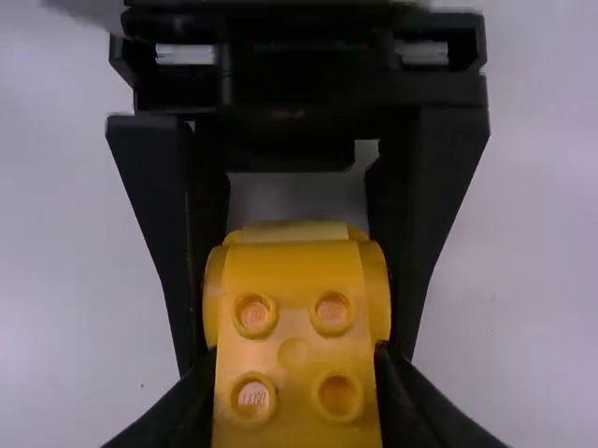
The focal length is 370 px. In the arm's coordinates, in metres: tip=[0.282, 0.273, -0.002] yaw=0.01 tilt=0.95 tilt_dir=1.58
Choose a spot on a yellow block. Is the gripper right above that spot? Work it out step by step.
Yellow block: pixel (297, 305)
Where the gripper would land: (302, 362)
Offset right in the image ≈ -0.001 m
Offset up in the image ≈ 0.010 m
Image right, in the arm's axes = (cos(yaw), sin(yaw)) = (cos(0.01), sin(0.01)) = (1.000, 0.010)
Image up, in the arm's axes = (-sin(yaw), cos(yaw)) = (-0.010, 1.000)
Move = offset right · image right + offset up · image up = -0.001 · (1.000, 0.010) + 0.010 · (-0.010, 1.000) = (-0.001, 0.010) m
Goal = tip + move = (0.282, 0.273) + (-0.001, 0.010) = (0.281, 0.283) m
Distance to move = √((-0.001)² + 0.010²) = 0.010 m
Lined up (within 0.02 m)? 0.010 < 0.02, so yes
